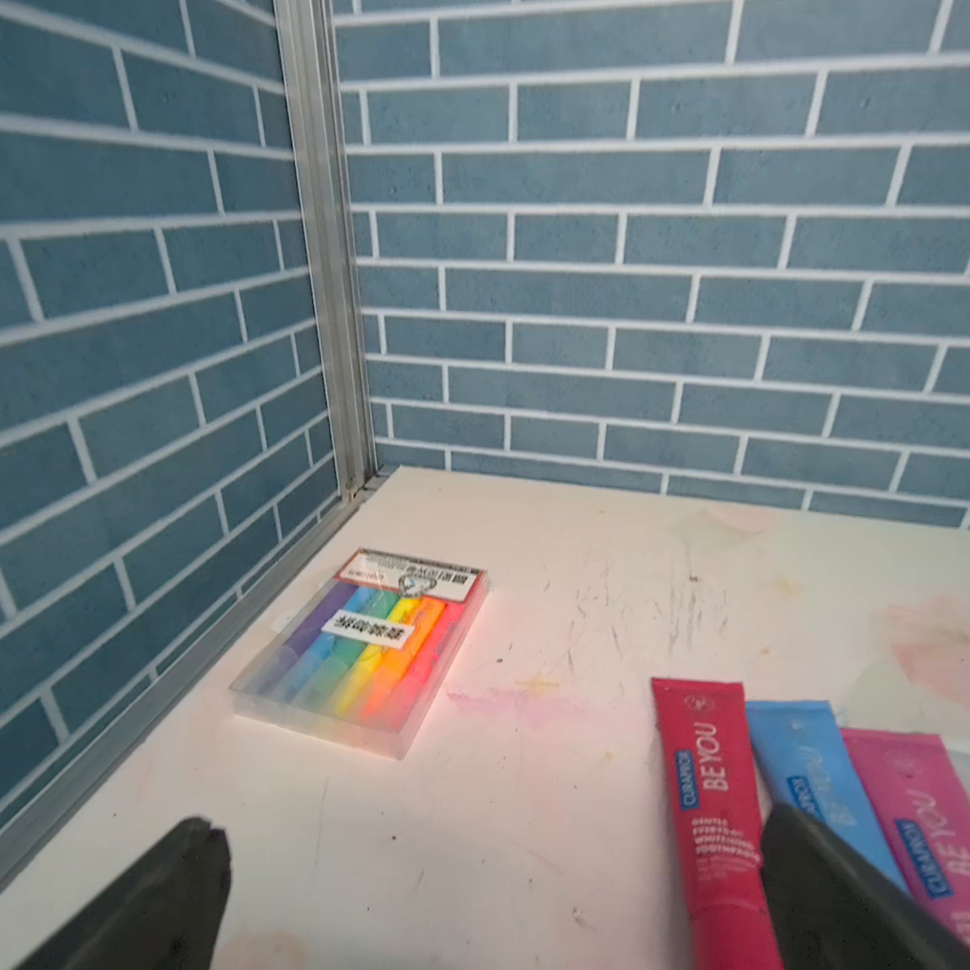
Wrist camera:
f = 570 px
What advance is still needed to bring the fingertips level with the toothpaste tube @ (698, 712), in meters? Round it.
0.14
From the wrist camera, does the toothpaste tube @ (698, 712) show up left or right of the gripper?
right
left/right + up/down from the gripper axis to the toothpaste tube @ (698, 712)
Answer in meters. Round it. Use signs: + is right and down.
0.10, 0.13
